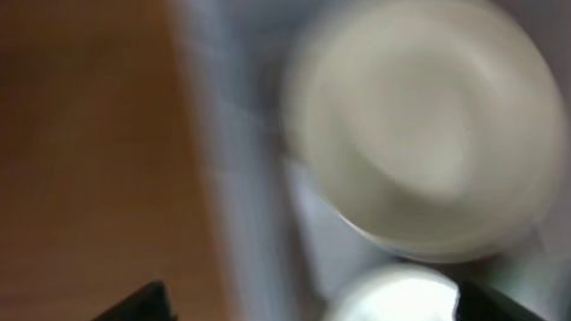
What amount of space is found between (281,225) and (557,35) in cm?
32.9

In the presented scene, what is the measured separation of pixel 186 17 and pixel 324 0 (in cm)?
13.7

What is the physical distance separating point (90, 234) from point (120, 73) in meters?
0.152

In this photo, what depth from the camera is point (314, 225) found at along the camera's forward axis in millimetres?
350

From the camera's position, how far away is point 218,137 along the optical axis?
371mm

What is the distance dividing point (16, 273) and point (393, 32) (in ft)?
1.267

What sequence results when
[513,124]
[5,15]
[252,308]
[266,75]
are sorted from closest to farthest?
[513,124]
[252,308]
[266,75]
[5,15]

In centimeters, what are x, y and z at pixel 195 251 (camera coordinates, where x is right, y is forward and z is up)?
(-7.8, 35.4, -8.0)

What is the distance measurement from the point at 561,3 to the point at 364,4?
23.2 cm

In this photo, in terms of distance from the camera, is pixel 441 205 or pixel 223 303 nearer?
pixel 441 205

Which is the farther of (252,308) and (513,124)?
(252,308)

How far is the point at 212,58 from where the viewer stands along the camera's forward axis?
0.385m

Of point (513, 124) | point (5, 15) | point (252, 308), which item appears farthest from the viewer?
point (5, 15)

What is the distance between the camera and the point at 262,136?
1.207 feet

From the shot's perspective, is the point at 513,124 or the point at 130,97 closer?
the point at 513,124

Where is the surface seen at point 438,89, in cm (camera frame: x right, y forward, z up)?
(13.4, 33.6, 6.3)

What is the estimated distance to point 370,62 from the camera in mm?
336

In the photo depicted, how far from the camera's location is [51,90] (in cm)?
39.0

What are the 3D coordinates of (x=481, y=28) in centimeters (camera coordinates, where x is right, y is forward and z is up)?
(15.7, 30.2, 10.6)

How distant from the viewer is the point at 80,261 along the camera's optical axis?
359 millimetres

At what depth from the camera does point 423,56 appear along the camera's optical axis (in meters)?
0.333

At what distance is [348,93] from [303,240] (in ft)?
0.442

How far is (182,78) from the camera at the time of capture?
0.384 meters
